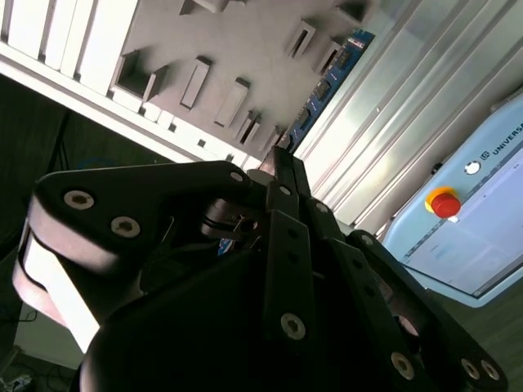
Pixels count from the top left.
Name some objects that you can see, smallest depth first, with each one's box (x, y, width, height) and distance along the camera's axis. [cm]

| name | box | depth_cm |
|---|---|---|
| blue RAM stick | [278, 29, 96, 125] | 15.6 |
| gray fixture board | [123, 0, 232, 158] | 33.8 |
| light blue tablet controller | [383, 94, 140, 213] | 44.1 |

